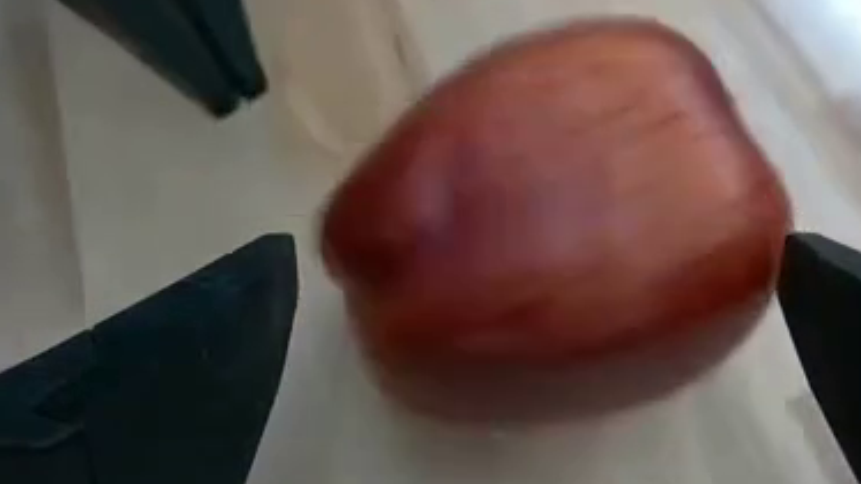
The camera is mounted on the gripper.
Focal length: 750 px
Query: What width must the gripper clear to close on the dark red apple at pixel (x=560, y=220)? In mm, please. Roughly is fine.
Result: Around 66 millimeters
Query: Work out how far the dark red apple at pixel (x=560, y=220) is from the camera's viewpoint. In mm, please. Roughly is fine.
Result: Around 104 millimeters
